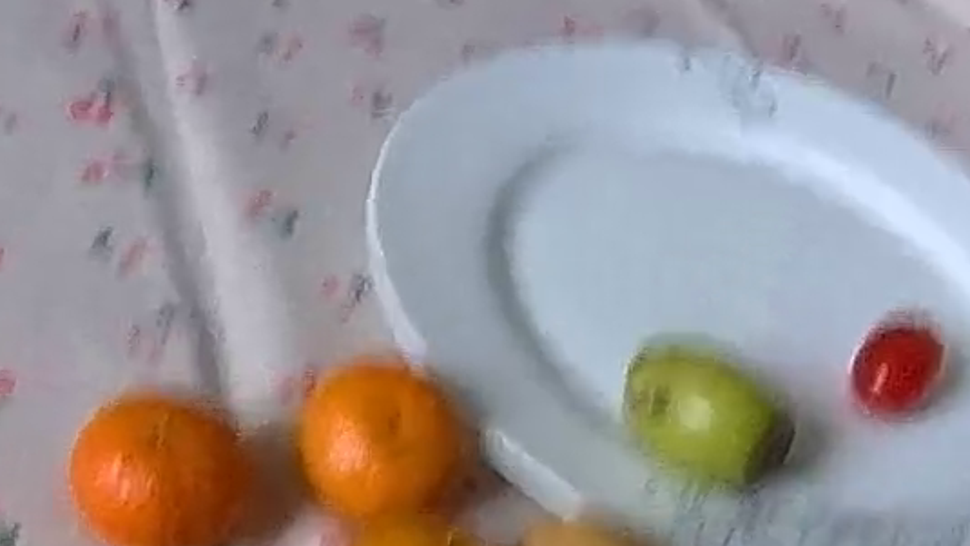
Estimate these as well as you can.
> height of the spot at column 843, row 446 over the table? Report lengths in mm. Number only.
0
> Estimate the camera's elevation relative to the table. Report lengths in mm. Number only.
200
